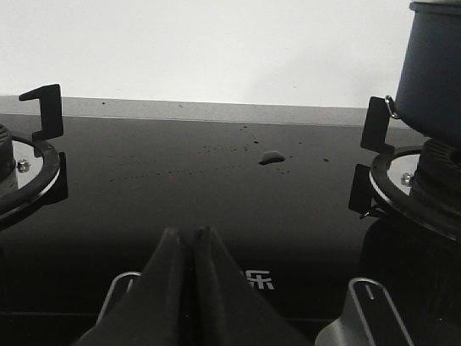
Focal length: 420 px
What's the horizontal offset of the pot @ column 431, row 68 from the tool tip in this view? 161 mm to the right
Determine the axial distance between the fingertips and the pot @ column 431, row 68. 176 mm
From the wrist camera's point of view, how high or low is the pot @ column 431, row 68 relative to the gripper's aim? 19 mm up
